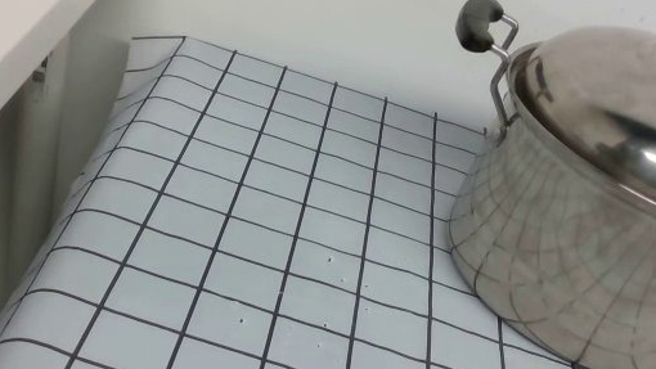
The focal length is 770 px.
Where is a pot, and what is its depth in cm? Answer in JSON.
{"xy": [561, 225], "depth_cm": 47.2}
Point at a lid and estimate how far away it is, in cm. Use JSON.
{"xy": [598, 84], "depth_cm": 46.6}
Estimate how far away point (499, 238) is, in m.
0.52
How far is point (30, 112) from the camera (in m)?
0.70
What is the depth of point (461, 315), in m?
0.52
